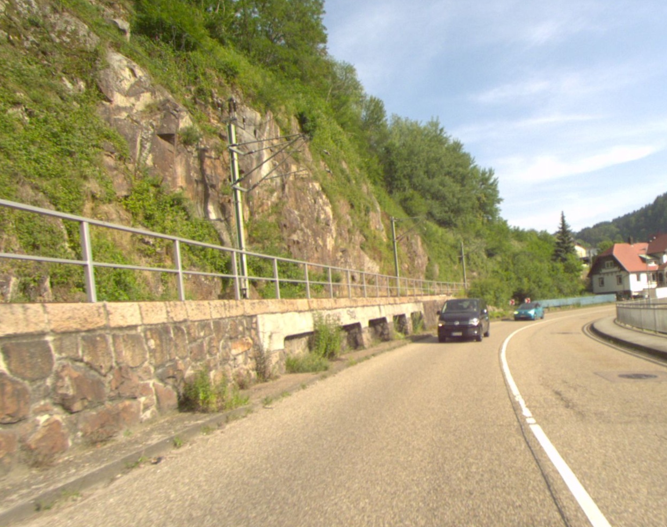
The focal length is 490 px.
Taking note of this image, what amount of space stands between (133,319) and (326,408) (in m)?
3.18

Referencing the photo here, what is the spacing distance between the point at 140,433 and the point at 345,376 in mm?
6035

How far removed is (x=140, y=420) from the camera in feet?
22.8

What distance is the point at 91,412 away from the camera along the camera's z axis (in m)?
6.08

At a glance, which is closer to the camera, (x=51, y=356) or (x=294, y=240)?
(x=51, y=356)

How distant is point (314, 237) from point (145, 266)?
13.5 m

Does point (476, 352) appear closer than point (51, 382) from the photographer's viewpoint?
No

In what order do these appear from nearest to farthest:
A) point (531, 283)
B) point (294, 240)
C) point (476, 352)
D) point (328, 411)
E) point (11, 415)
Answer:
point (11, 415) → point (328, 411) → point (476, 352) → point (294, 240) → point (531, 283)

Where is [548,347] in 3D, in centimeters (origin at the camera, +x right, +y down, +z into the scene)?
(842, 323, 1754)

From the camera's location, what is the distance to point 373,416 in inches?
294

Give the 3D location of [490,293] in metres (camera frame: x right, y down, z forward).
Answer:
(14.75, 2.66, 43.21)

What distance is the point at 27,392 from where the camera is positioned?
5.44 meters

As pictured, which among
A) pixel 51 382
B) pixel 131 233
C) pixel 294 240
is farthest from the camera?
pixel 294 240

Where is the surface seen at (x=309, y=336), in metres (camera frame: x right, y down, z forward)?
(-0.49, 1.95, 13.31)

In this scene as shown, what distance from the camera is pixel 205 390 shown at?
7.63 meters

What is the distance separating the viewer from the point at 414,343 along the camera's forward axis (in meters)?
21.3

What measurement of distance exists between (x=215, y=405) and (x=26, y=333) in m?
2.94

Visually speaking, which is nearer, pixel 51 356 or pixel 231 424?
pixel 51 356

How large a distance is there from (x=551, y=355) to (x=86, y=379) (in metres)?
13.5

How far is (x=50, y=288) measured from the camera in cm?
1556

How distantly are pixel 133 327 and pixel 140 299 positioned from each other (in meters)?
12.1

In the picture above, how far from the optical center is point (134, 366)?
276 inches

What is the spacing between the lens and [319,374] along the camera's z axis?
11.7 m
